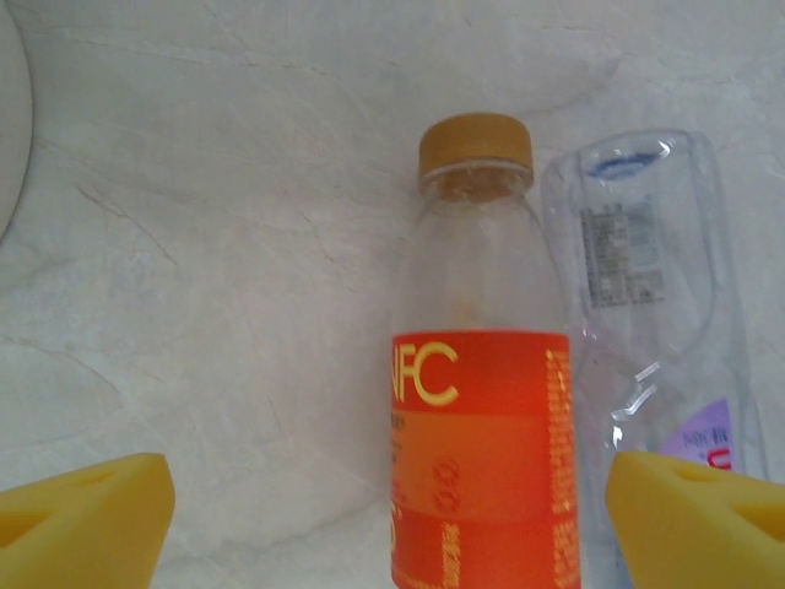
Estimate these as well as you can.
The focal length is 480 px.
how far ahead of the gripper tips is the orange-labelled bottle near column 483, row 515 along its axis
2.2 cm.

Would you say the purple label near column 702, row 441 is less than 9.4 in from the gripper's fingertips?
Yep.

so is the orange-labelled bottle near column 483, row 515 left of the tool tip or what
Nope.

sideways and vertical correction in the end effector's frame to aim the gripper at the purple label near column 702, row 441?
Right by 9.0 cm, down by 2.5 cm.

